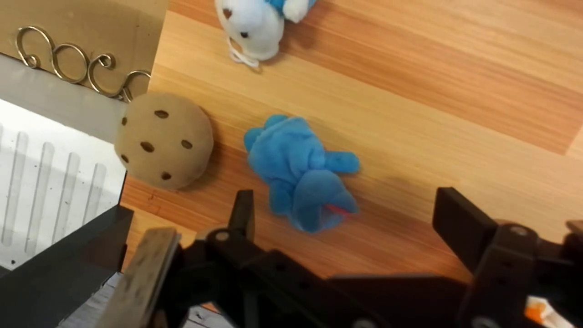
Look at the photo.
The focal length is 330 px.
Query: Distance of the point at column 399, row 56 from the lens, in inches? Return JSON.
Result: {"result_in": 6.9}
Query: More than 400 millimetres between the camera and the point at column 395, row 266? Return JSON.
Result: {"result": false}
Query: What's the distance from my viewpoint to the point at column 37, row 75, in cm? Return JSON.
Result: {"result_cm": 29.6}
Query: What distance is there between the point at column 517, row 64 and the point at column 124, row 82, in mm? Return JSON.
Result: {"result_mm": 293}
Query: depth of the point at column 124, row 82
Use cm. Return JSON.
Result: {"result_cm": 29.6}
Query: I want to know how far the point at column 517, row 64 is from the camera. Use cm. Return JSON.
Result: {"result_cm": 16.8}
